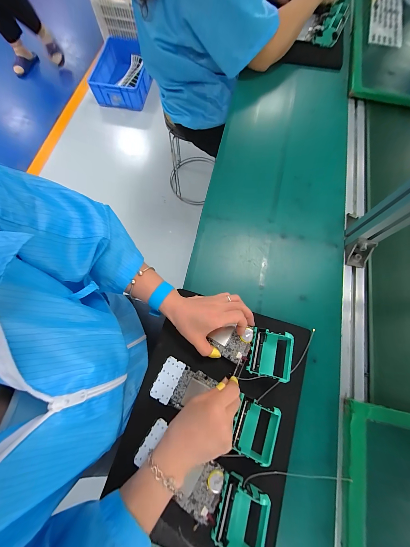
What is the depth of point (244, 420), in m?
0.310
